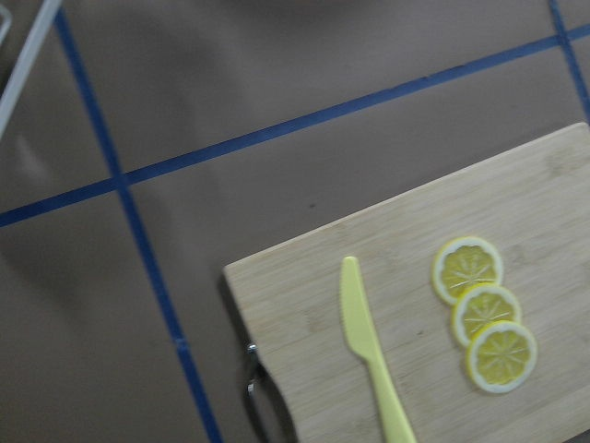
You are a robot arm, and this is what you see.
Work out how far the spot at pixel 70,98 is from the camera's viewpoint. Maybe 33.2 cm.
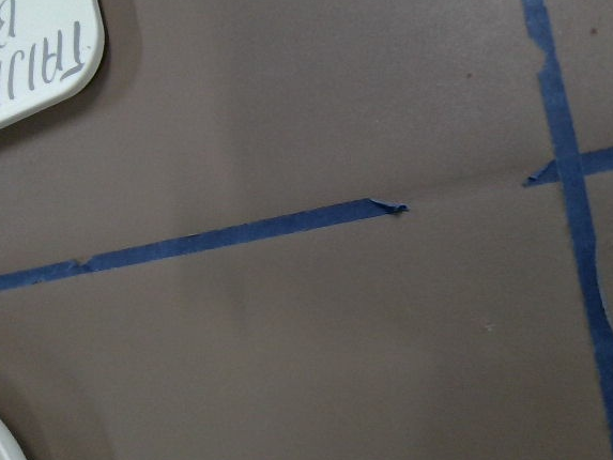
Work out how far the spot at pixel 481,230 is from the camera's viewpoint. Maybe 22.8 cm.
